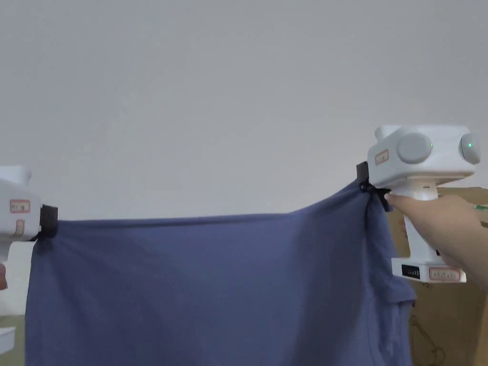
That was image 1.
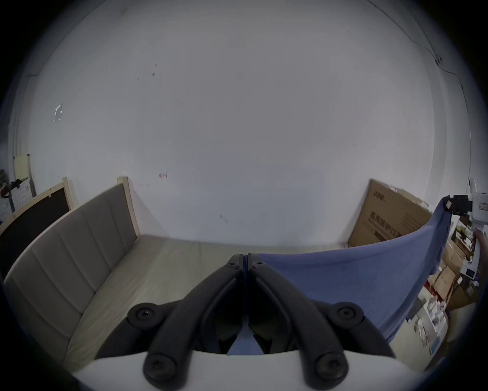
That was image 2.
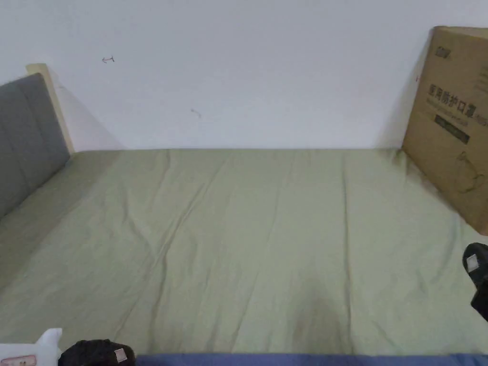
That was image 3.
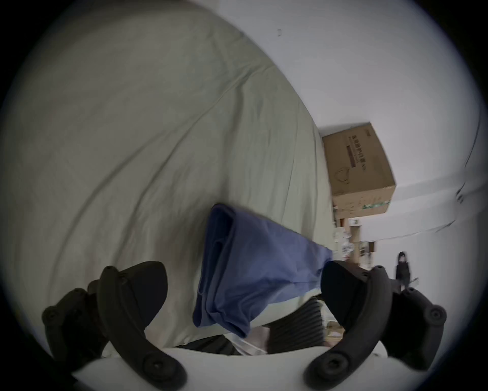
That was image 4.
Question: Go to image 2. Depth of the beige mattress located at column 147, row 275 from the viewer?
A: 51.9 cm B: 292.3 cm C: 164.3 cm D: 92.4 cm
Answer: A

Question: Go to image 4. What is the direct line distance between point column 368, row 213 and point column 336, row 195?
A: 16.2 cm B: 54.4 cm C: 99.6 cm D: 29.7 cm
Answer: B

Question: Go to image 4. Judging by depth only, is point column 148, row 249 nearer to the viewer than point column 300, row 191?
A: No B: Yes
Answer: B

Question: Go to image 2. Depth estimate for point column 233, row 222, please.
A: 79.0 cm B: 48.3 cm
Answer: A

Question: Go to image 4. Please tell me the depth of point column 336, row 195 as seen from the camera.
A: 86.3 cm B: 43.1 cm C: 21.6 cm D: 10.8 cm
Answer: A

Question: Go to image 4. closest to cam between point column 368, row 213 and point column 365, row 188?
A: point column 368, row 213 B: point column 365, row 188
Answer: B

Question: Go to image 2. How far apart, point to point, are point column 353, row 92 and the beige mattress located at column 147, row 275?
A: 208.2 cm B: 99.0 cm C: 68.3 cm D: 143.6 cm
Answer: D

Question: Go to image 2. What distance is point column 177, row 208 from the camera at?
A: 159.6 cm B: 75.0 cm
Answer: B

